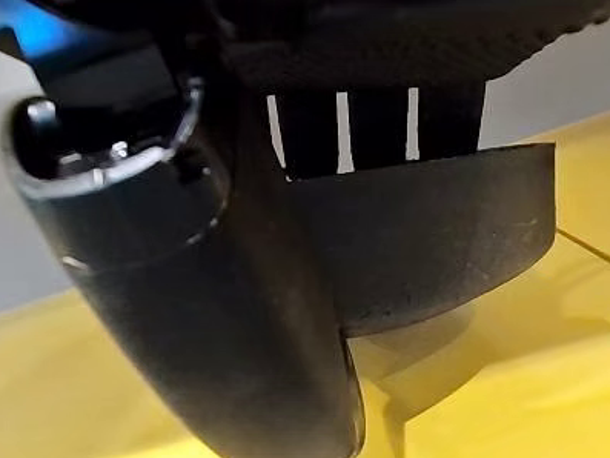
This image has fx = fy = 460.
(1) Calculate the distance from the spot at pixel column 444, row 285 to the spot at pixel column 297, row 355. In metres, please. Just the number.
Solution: 0.033
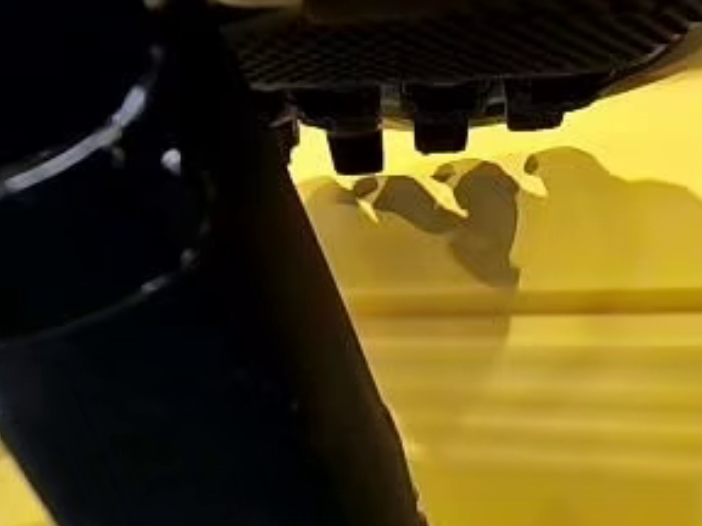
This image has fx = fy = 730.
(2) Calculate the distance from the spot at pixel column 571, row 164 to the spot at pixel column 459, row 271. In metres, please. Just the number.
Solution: 0.041
